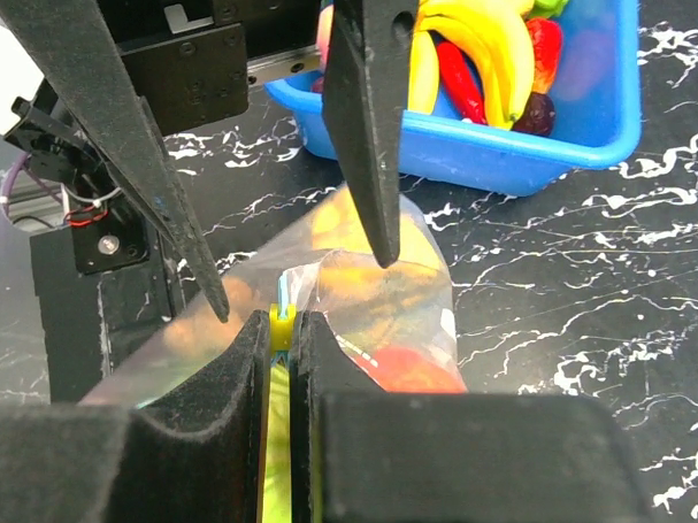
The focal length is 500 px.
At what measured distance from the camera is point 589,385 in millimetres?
461

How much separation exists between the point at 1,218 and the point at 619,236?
2.035ft

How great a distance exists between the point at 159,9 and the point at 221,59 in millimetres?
24

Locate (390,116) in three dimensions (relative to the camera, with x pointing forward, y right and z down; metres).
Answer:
(0.159, 0.013, -0.046)

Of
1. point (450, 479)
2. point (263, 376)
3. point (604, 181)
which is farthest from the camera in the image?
point (604, 181)

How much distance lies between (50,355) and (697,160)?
2.234 ft

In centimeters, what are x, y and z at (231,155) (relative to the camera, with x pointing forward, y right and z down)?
(51.5, -12.4, -11.1)

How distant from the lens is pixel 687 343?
1.581 ft

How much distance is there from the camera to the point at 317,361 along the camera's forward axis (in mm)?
102

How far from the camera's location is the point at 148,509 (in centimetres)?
4.3

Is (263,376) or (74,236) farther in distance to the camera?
(74,236)

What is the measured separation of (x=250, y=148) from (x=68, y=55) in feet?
1.358

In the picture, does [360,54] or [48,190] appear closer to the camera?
[360,54]

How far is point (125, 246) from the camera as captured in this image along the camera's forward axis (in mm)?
467

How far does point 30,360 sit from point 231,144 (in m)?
0.285

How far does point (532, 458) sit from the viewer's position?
0.032 m

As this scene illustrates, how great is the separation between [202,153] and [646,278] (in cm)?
46.0

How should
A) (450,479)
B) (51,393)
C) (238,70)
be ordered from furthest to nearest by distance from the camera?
(51,393) > (238,70) > (450,479)

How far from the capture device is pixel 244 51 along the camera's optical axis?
16.4 centimetres

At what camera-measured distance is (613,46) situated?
447 millimetres

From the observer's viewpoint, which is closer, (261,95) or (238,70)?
(238,70)

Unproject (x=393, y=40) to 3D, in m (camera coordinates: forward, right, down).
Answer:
(0.147, 0.013, -0.065)

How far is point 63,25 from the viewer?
0.109 m
